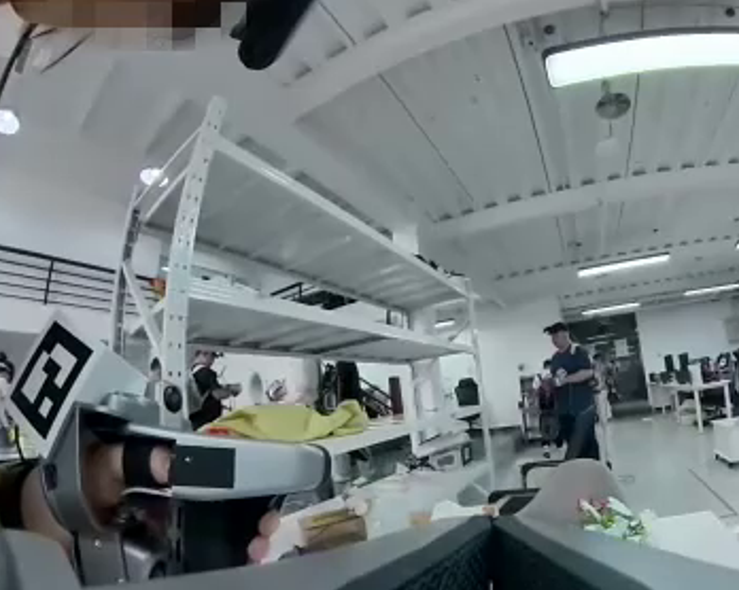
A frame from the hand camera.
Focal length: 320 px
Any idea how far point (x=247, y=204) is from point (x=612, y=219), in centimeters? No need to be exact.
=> 358 centimeters.
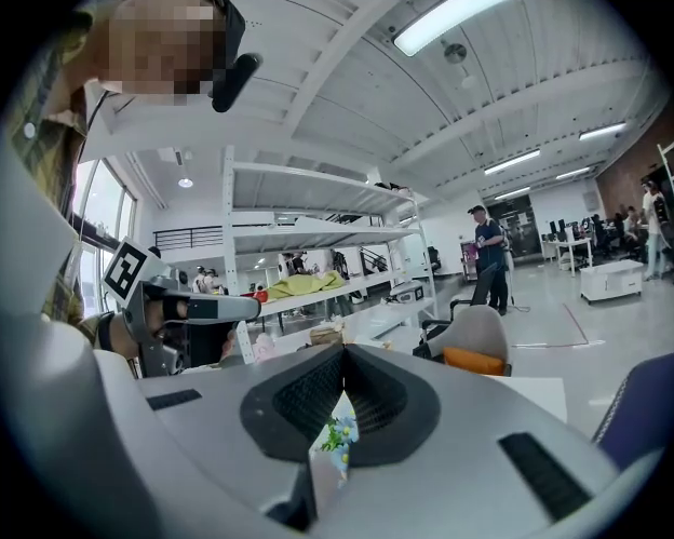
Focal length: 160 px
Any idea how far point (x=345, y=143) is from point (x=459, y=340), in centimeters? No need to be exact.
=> 266 centimeters.
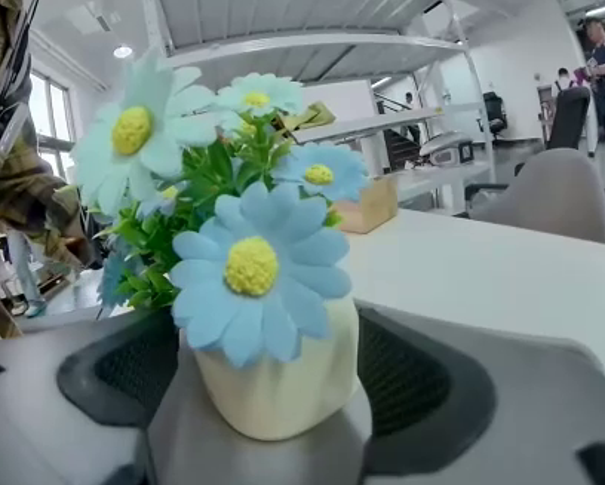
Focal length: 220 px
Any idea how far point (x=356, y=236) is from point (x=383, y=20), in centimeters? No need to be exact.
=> 199 centimeters.
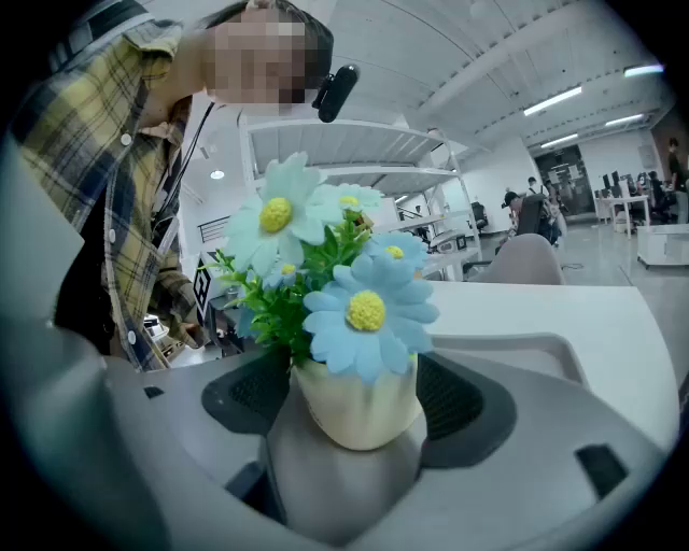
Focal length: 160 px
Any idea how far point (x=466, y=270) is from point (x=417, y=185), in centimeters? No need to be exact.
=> 108 centimeters.
